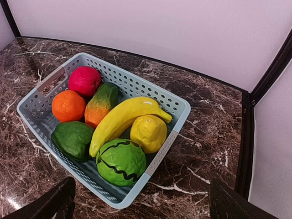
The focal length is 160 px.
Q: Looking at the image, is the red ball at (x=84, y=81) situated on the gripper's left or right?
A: left
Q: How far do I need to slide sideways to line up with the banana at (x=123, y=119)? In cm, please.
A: 3.3 cm left
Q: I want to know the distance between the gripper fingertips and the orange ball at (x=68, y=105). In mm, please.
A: 244 mm
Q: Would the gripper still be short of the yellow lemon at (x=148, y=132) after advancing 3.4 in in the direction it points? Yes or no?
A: yes
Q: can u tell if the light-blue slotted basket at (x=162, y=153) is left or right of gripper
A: right
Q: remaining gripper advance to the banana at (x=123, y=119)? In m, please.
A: 0.174 m
